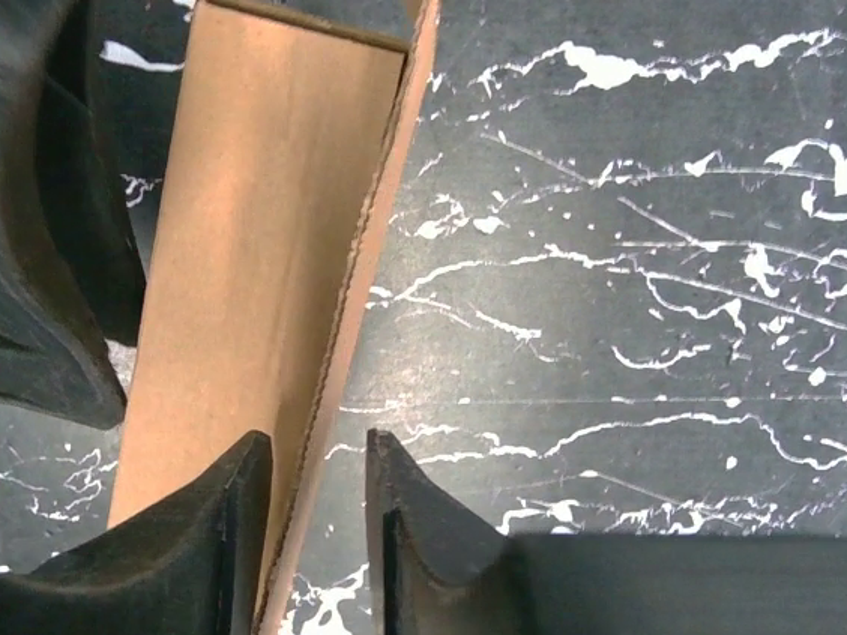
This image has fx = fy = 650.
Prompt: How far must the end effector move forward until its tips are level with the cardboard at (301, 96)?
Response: 5.8 cm

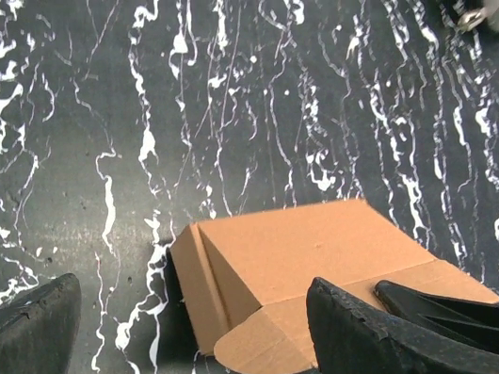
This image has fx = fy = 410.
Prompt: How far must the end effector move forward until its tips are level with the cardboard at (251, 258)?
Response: 8.1 cm

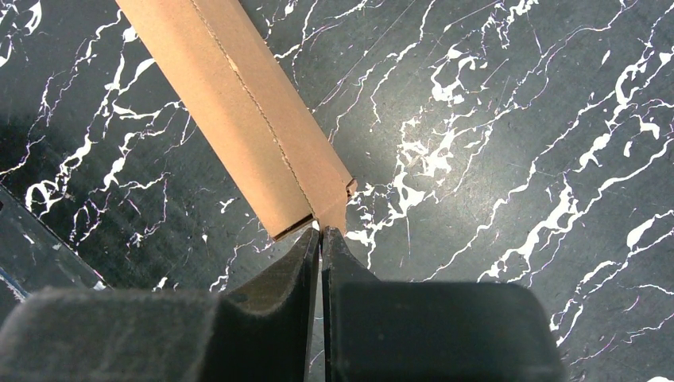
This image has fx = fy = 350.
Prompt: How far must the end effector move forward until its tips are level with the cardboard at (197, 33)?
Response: 9.8 cm

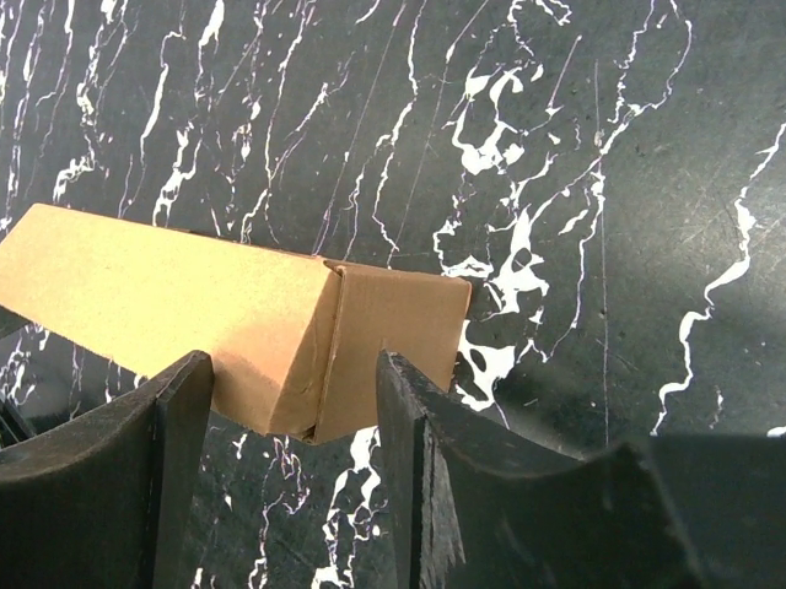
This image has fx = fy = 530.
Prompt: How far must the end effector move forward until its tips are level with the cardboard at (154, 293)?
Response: 3.4 cm

